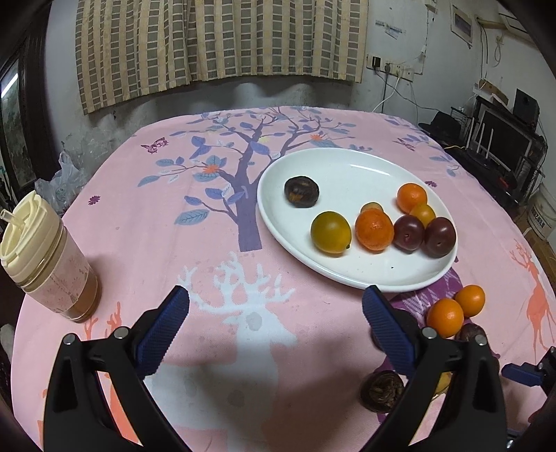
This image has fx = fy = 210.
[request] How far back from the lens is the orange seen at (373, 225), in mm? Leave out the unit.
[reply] 190
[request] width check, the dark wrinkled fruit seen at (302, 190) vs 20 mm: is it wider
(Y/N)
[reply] Y.
